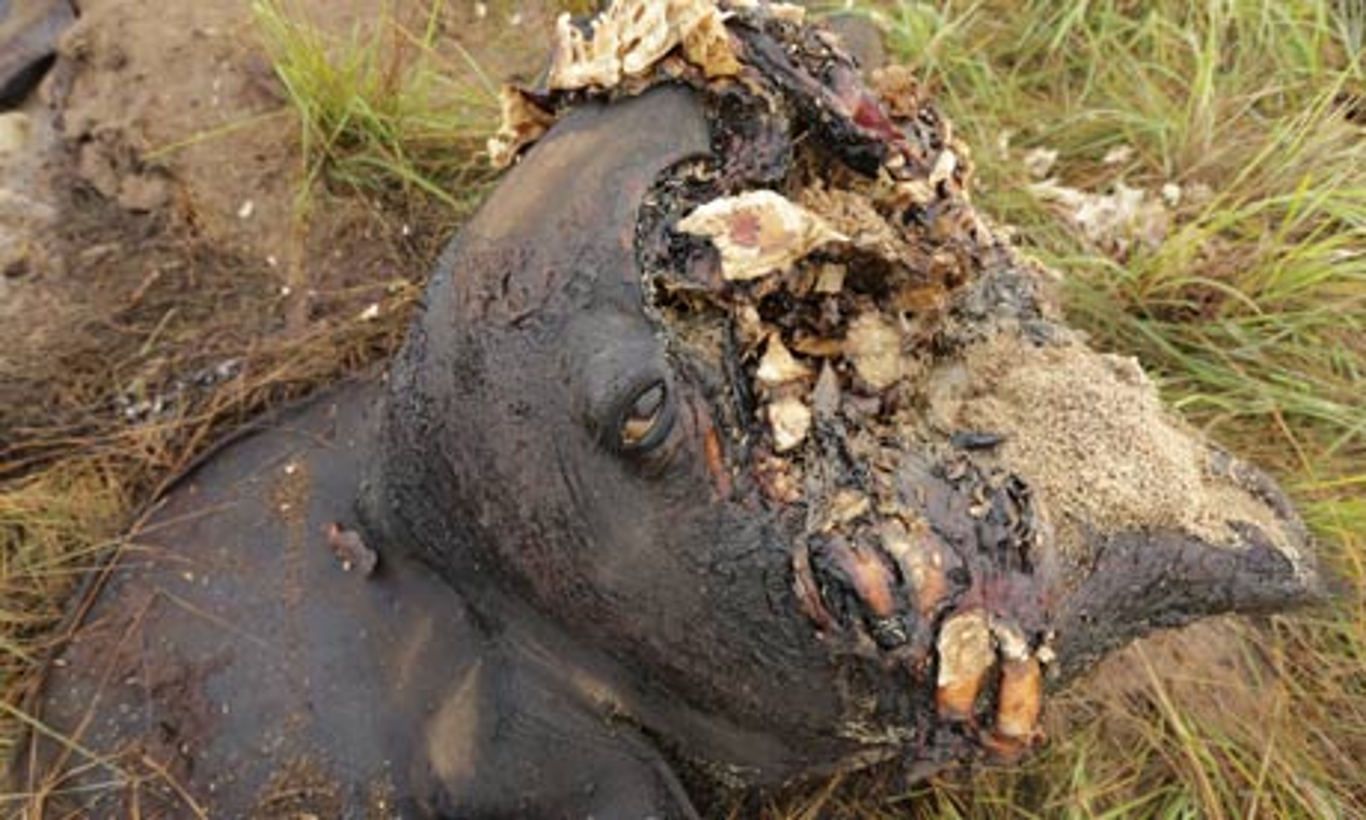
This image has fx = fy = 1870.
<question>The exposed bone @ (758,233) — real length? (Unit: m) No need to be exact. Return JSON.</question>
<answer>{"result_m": 0.2}</answer>
